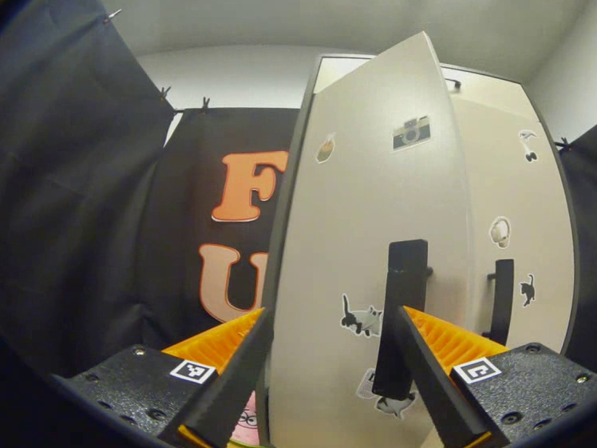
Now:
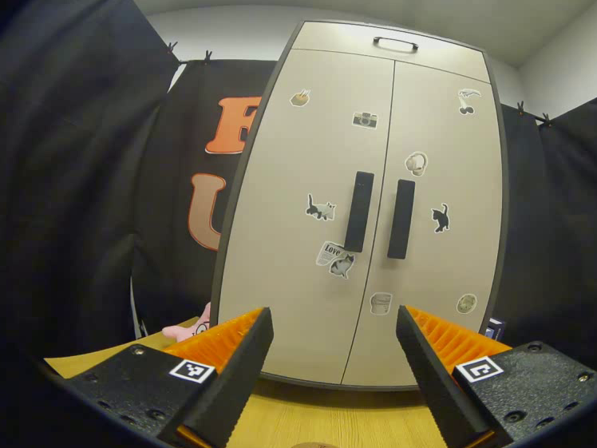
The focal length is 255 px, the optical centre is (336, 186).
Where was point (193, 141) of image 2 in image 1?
[197, 206]
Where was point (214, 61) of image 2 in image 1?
[212, 109]
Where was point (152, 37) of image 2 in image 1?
[142, 80]
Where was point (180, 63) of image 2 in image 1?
[176, 112]
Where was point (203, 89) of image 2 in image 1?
[204, 143]
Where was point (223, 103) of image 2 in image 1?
[228, 160]
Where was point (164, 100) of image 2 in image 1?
[161, 156]
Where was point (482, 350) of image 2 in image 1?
on the gripper
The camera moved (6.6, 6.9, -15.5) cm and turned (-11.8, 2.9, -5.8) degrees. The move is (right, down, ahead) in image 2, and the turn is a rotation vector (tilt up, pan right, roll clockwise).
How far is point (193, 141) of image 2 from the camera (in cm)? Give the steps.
Match in image 1: (197, 206)
Lens distortion: too large to triangulate
Estimated depth ≈ 92.3 cm
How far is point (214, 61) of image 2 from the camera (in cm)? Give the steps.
Match in image 1: (212, 109)
Lens distortion: too large to triangulate
Estimated depth ≈ 103.7 cm
